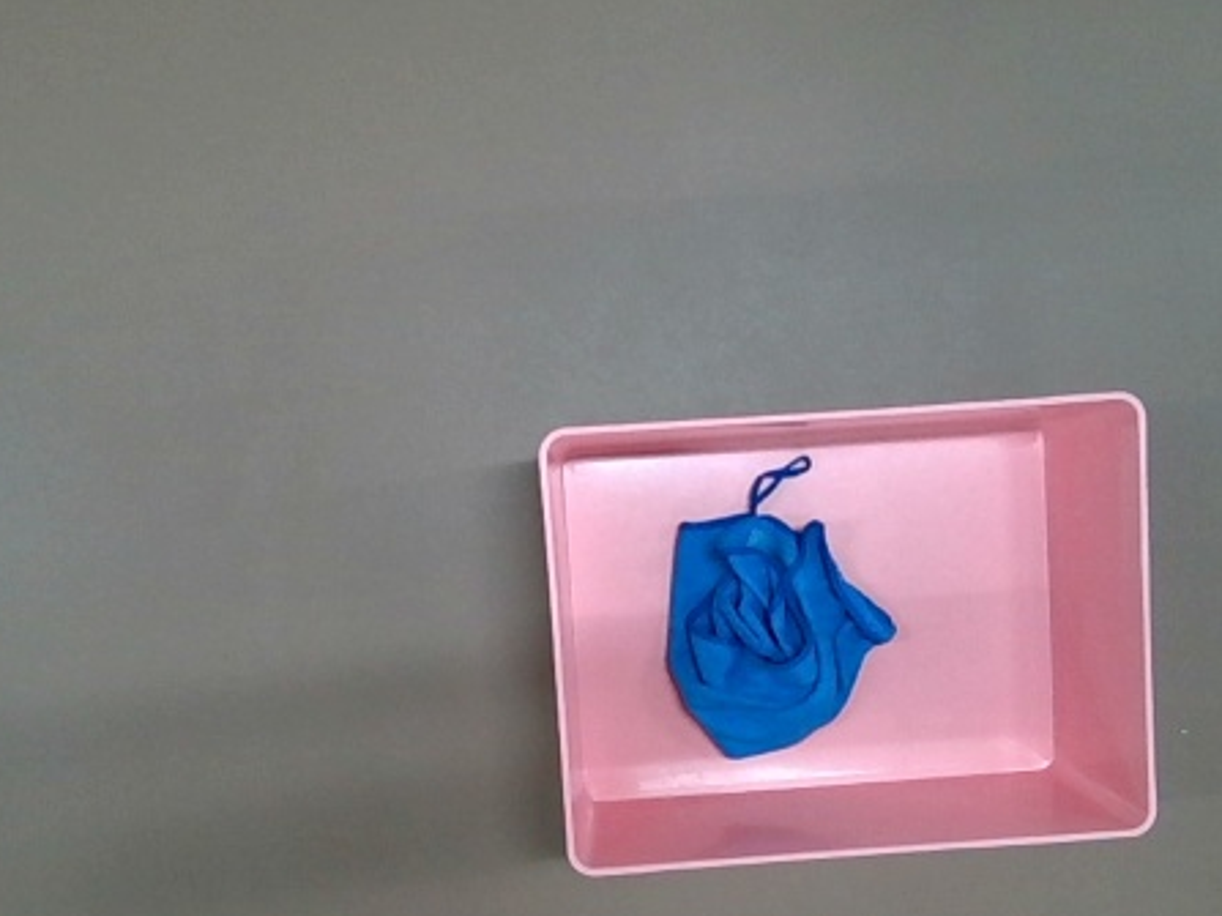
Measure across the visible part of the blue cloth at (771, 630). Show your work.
Actual size: about 13.8 cm
Edge pixels: (716, 520), (820, 725)
Size in pixels = sqrt((820 - 716)^2 + (725 - 520)^2) = 230 px
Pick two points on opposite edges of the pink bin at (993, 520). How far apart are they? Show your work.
Actual size: about 33.0 cm
Edge pixels: (557, 653), (1146, 615)
Size in pixels = sqrt((1146 - 557)^2 + (653 - 615)^2) = 590 px
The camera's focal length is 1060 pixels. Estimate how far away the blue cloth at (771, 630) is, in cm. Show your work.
Distance = focal length * actual size / size in pixels = 1060 * 13.8 / 230 = 63.6 cm
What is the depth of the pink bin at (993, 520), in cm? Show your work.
Distance = focal length * actual size / size in pixels = 1060 * 33.0 / 590 = 59.3 cm
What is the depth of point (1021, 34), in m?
0.63
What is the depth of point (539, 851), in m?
0.67
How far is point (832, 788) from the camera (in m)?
0.66
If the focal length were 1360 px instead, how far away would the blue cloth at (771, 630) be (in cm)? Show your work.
Distance = focal length * actual size / size in pixels = 1360 * 13.8 / 230 = 81.6 cm
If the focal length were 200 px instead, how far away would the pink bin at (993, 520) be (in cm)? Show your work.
Distance = focal length * actual size / size in pixels = 200 * 33.0 / 590 = 11.2 cm
